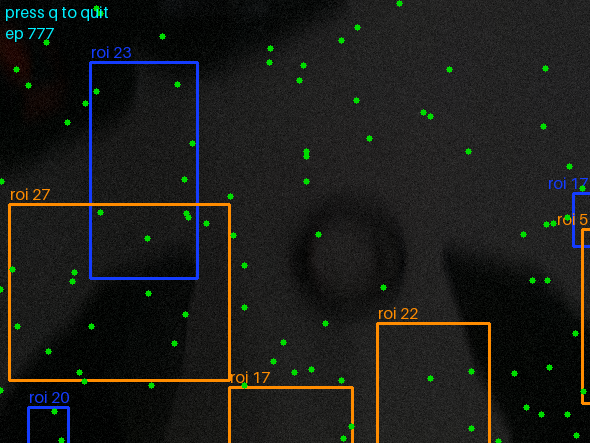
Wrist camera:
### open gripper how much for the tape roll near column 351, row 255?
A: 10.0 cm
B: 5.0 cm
B

